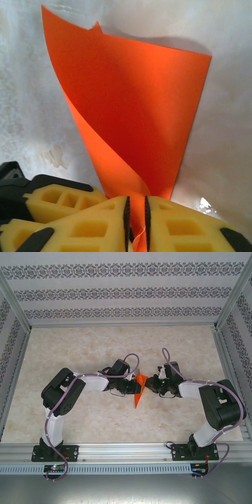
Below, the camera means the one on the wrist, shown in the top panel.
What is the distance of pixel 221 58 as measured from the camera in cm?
7.5

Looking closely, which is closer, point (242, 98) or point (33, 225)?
point (242, 98)

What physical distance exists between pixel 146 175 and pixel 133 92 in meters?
0.045

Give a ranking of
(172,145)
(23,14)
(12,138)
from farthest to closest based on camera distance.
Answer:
(12,138), (23,14), (172,145)

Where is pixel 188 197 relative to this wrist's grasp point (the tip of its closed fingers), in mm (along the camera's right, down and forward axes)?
(25, -2, 5)

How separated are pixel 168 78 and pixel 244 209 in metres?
0.063

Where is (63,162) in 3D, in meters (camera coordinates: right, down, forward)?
(-0.064, 0.037, 0.215)

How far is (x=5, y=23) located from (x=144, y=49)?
0.277 m

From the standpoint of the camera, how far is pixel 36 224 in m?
0.105

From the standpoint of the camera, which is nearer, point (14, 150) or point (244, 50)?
point (244, 50)

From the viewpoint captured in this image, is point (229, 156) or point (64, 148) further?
point (64, 148)

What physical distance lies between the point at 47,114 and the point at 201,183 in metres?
0.185

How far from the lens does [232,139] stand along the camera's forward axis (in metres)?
0.077

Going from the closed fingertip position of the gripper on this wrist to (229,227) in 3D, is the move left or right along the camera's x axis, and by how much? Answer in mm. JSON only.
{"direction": "right", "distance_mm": 27}

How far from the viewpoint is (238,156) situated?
0.250 ft

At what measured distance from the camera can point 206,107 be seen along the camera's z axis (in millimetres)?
83

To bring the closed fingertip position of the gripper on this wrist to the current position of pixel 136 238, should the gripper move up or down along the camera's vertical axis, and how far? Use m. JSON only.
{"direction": "down", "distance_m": 0.028}

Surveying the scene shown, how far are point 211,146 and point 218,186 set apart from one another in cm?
1.7

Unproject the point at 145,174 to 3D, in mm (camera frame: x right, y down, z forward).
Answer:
(11, 27, 112)

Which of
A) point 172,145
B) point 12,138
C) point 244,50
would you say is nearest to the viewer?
point 244,50

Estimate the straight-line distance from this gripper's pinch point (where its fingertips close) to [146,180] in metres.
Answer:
0.022

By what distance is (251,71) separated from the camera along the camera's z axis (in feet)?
0.223

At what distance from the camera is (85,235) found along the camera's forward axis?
0.072m

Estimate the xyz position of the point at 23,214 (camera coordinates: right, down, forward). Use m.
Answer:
(-0.059, 0.051, 0.120)

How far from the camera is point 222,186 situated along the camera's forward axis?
8.3 cm

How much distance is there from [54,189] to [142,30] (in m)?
0.104

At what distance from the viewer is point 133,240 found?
11.7 cm
